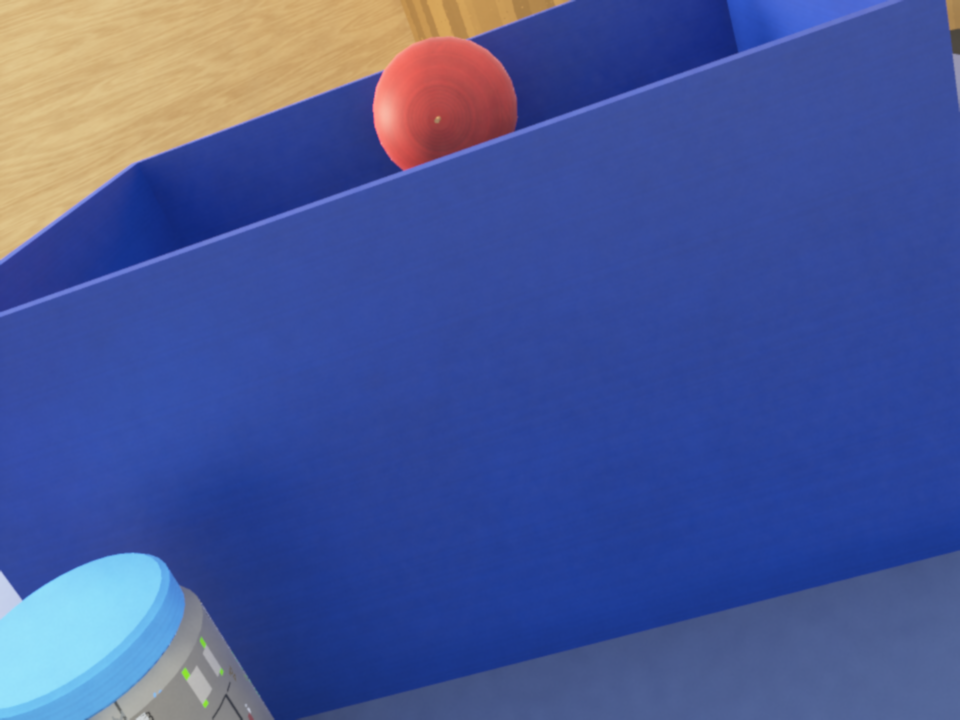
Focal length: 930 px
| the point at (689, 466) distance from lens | 14.2 inches |
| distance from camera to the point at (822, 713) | 13.2 inches |
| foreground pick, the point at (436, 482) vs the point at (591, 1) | the point at (436, 482) |
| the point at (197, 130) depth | 154.9 inches |
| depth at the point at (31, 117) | 134.4 inches |
